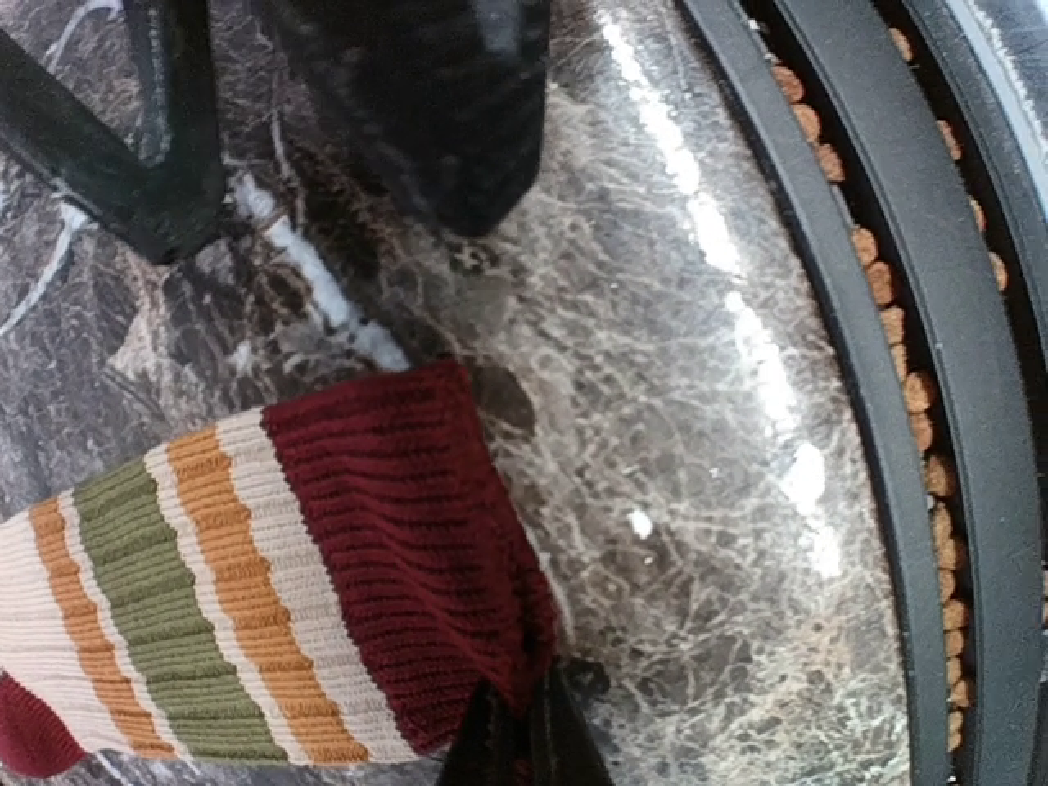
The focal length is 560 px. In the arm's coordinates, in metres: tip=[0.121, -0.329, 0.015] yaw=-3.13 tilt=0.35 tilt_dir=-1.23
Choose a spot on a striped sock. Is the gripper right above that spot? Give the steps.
Striped sock: pixel (297, 585)
Going straight down, the gripper lands at: (527, 678)
Offset right in the picture ≈ -0.043 m
Offset up in the picture ≈ 0.018 m
Picture right, in the arm's axes = (cos(yaw), sin(yaw)) = (cos(-3.13), sin(-3.13)) = (-1.000, -0.012)
Picture up, in the arm's axes = (-sin(yaw), cos(yaw)) = (0.012, -1.000)
Move = offset right × picture right + offset up × picture up = -0.043 × (-1.000, -0.012) + 0.018 × (0.012, -1.000) = (0.043, -0.017) m
Target = tip + move = (0.121, -0.329) + (0.043, -0.017) = (0.164, -0.346) m
Distance to move = √(0.043² + (-0.017)²) = 0.046 m
Lined up (within 0.02 m)? 0.046 ≥ 0.02, so no
